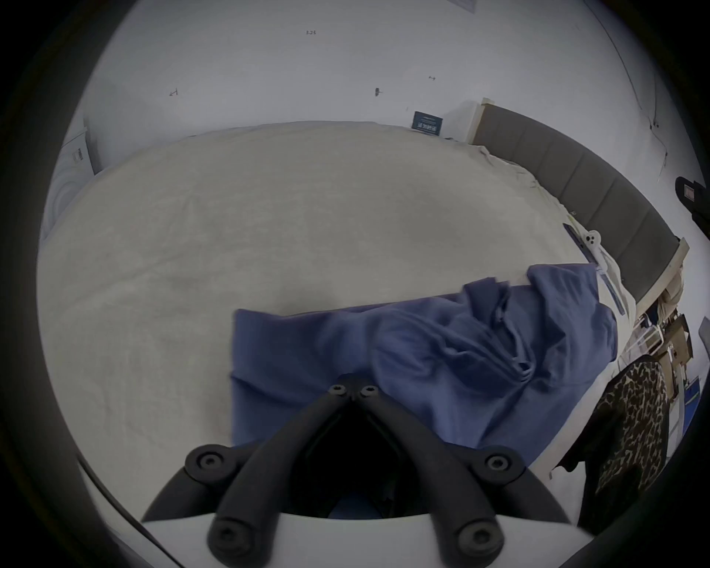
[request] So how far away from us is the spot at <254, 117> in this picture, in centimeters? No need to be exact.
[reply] Approximately 69 cm.
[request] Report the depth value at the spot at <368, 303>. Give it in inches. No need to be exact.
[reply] About 6 in.
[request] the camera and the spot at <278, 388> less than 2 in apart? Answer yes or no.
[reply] No
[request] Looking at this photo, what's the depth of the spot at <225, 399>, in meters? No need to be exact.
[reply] I'd estimate 0.10 m.
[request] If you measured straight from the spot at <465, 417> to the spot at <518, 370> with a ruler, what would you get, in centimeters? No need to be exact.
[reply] About 6 cm, straight-line.
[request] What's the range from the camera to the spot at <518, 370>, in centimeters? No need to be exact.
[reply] Somewhere near 12 cm.
